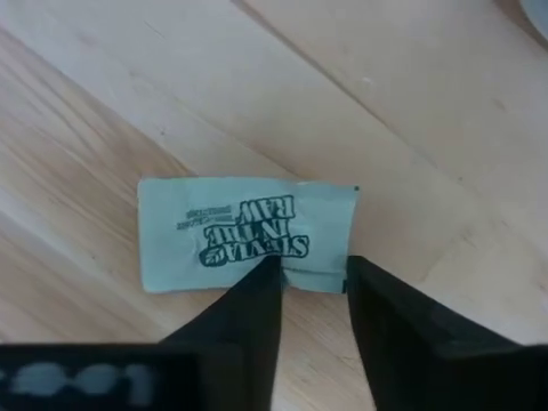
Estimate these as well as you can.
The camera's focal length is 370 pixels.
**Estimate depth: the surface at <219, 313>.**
roughly 7.1 cm

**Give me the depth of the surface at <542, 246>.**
roughly 10.3 cm

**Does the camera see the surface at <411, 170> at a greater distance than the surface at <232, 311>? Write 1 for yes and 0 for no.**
1

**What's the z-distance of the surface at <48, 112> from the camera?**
roughly 10.3 cm

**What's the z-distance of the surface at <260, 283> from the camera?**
roughly 8.5 cm

